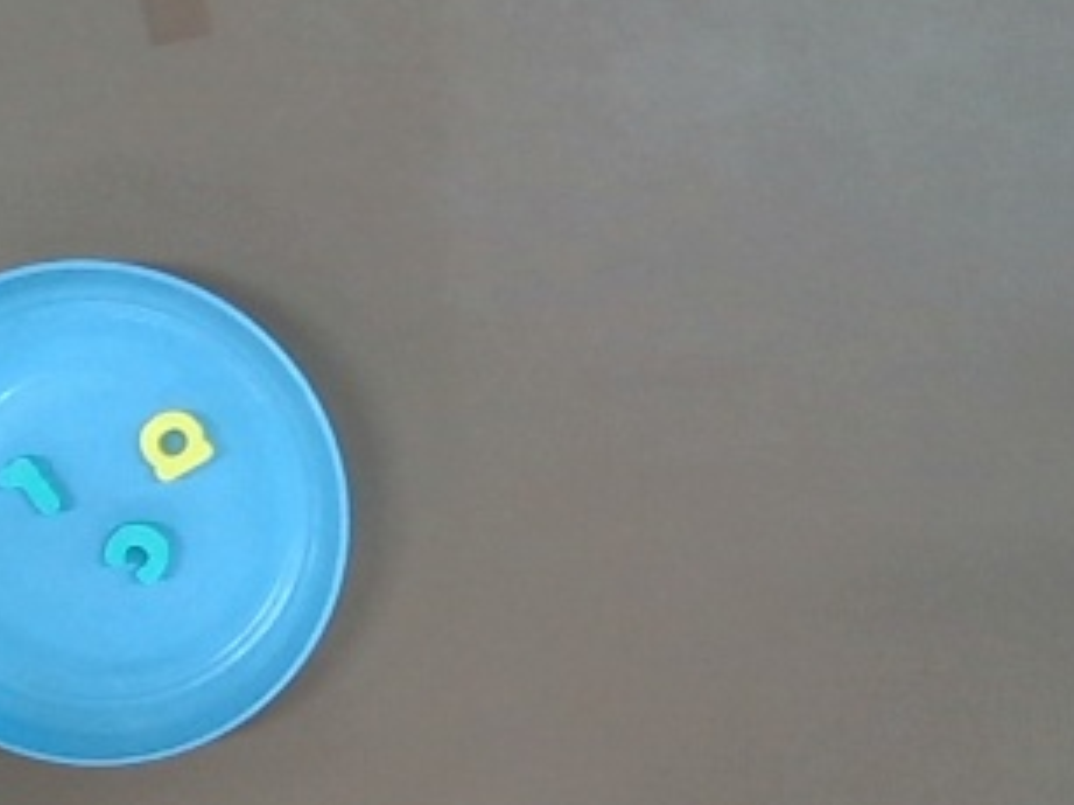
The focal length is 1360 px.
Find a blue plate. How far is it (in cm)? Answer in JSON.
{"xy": [89, 467], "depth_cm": 53.3}
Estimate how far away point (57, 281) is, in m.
0.511
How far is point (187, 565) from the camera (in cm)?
54.1
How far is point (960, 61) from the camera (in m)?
0.524
